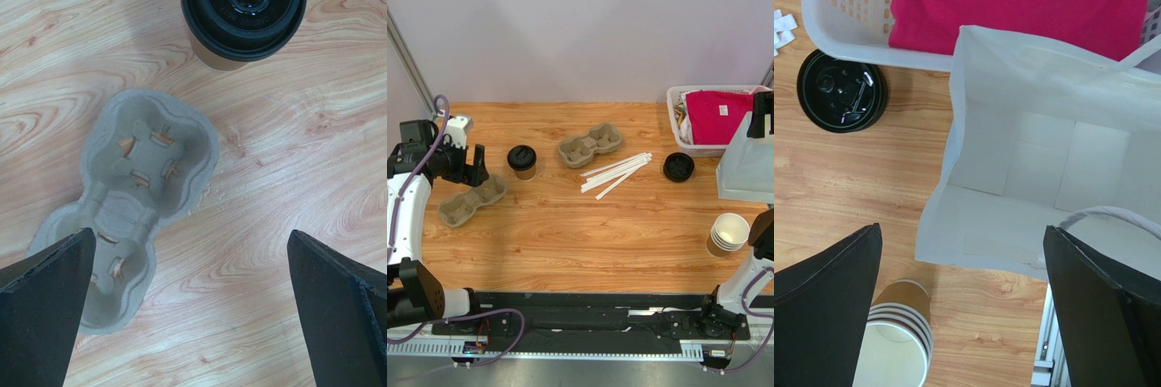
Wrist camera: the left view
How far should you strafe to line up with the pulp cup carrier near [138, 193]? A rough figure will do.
It's 0.05 m left.
